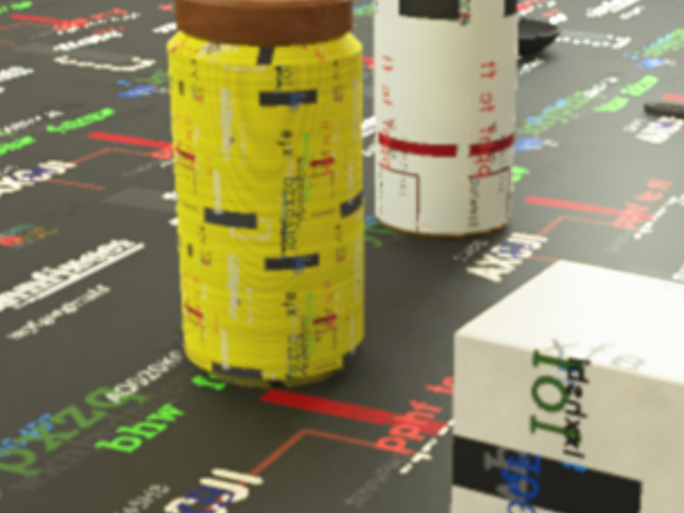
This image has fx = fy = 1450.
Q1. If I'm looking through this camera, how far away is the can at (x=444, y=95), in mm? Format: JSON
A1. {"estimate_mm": 658}

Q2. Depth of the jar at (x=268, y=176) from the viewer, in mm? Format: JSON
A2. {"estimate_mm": 499}

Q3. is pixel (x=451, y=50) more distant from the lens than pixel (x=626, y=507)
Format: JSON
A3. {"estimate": true}

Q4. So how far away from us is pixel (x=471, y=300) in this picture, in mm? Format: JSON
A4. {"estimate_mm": 611}

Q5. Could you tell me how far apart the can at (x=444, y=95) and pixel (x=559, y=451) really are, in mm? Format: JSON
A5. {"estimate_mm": 296}

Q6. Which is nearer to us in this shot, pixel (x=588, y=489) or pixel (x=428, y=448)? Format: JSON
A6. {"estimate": "pixel (x=588, y=489)"}

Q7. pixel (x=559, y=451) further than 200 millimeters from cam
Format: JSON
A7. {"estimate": true}

